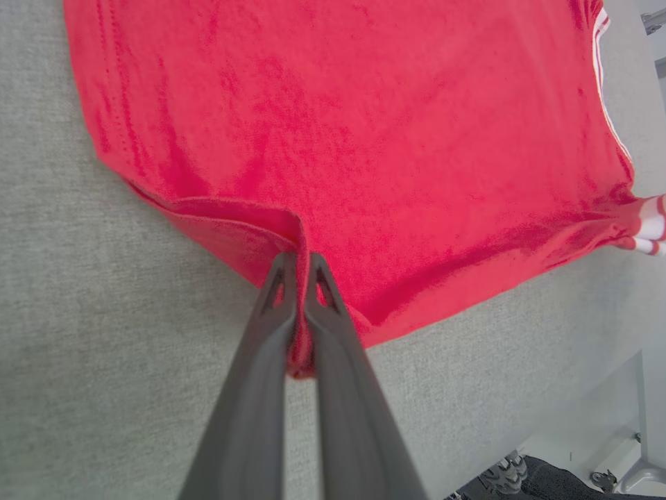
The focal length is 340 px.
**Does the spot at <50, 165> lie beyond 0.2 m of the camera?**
no

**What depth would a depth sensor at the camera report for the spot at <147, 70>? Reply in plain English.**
The camera sees the spot at <147, 70> at a depth of 0.123 m.

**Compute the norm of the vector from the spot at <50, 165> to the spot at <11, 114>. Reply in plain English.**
Between the spot at <50, 165> and the spot at <11, 114>, the distance is 0.021 m.

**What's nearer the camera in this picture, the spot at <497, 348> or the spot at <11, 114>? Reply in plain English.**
Of the spot at <497, 348> and the spot at <11, 114>, the one in front from the camera's view is the spot at <11, 114>.

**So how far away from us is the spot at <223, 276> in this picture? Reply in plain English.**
Relative to the camera, the spot at <223, 276> sits at a depth of 0.137 m.

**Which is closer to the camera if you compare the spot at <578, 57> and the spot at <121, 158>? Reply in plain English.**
Looking at the spot at <578, 57> and the spot at <121, 158>, what sits nearer the lens is the spot at <121, 158>.

